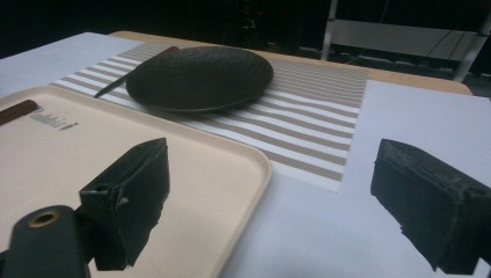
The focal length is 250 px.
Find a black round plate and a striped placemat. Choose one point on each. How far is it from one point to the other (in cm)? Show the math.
Black round plate: pixel (197, 79), depth ≈ 38.2 cm
Striped placemat: pixel (297, 124), depth ≈ 30.1 cm
Offset across the image ≈ 15.3 cm
Depth offset = 38.2 - 30.1 = 8.1 cm
Distance = √(offset across the image² + depth offset²) = √(15.3² + 8.1²) = 17.3 cm
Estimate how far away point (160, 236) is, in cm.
19.0
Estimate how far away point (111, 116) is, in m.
0.32
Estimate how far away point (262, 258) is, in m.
0.18
